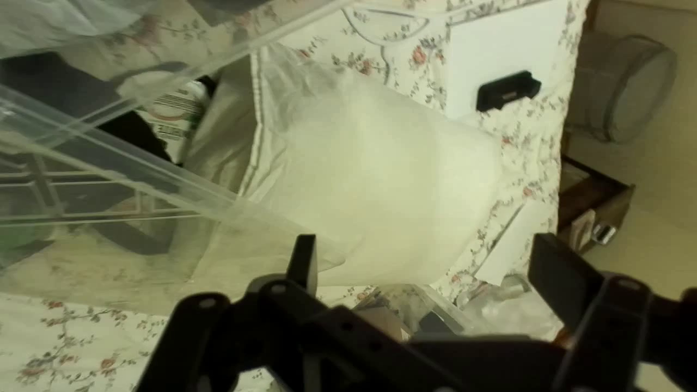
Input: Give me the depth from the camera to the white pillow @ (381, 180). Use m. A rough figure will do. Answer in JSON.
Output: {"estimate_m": 0.65}
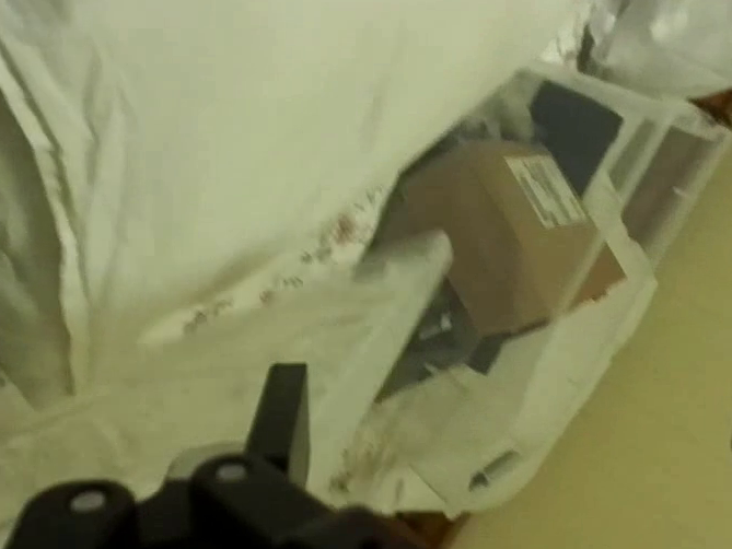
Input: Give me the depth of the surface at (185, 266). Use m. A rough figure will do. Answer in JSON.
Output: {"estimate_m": 0.50}
